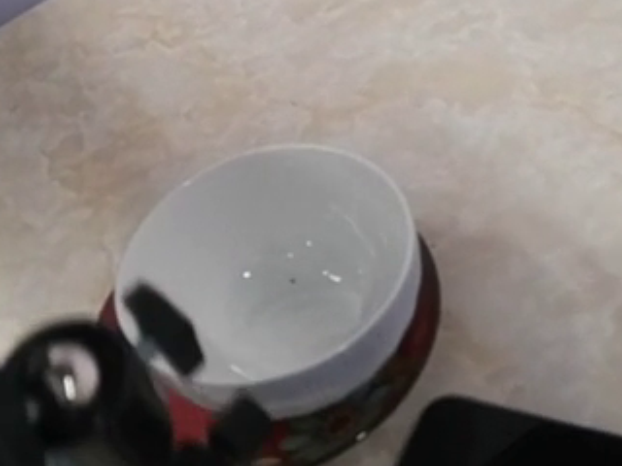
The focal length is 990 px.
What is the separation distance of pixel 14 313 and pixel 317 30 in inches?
9.48

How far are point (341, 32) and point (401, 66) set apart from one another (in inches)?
2.19

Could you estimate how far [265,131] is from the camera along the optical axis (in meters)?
0.54

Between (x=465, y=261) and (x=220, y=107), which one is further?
(x=220, y=107)

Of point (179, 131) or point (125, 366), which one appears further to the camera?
point (179, 131)

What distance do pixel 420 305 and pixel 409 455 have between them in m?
0.06

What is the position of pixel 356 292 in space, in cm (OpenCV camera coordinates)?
(1.9, 2.4, 40.8)

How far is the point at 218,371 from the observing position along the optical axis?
395mm

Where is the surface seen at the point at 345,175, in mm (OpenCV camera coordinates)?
(14, -23, 397)

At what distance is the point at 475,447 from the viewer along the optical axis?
0.37 metres

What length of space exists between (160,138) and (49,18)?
0.19 metres

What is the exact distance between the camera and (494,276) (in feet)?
1.40

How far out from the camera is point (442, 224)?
1.489ft

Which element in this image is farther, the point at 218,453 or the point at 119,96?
the point at 119,96

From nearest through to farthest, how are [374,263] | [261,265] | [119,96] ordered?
[374,263]
[261,265]
[119,96]

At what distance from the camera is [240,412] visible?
0.710 ft

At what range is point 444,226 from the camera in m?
0.45

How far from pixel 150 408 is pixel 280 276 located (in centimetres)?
24.6

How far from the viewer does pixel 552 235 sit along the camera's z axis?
0.43 m

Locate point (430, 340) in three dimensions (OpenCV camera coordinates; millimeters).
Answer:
(47, 43, 389)

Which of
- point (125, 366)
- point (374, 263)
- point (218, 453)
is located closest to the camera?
point (125, 366)

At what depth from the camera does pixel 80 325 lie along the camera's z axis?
0.587ft

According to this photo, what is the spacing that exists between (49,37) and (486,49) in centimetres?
31.3
